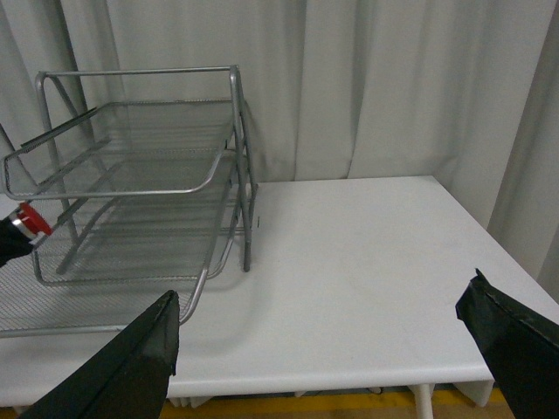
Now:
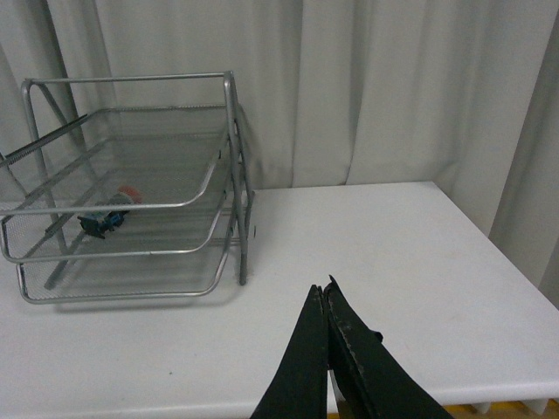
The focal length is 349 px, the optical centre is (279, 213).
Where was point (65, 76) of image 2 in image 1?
[75, 69]
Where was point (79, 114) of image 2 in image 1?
[89, 107]
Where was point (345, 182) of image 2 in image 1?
[347, 176]
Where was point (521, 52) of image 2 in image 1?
[519, 48]
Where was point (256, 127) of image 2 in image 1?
[260, 120]
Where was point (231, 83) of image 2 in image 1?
[236, 76]
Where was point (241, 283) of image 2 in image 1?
[245, 269]
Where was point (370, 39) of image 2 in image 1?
[372, 35]
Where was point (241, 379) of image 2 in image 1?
[245, 357]
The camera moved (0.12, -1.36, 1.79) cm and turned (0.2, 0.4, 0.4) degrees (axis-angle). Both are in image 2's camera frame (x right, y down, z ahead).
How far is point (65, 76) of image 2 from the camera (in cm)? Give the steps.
Same point in image 1: (75, 69)
Lens distortion: small
Corrected for the turn = (75, 69) rotated by (-0.2, -0.4, -0.4) degrees = (71, 71)
Parallax in x = 71 - 65 = 6 px, too small to triangulate
Depth by eye: about 59.6 cm
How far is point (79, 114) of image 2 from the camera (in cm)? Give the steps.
Same point in image 1: (89, 107)
Lens distortion: small
Corrected for the turn = (89, 107) rotated by (-0.2, -0.4, -0.4) degrees = (85, 109)
Parallax in x = 85 - 79 = 6 px, too small to triangulate
Depth by eye: about 61.2 cm
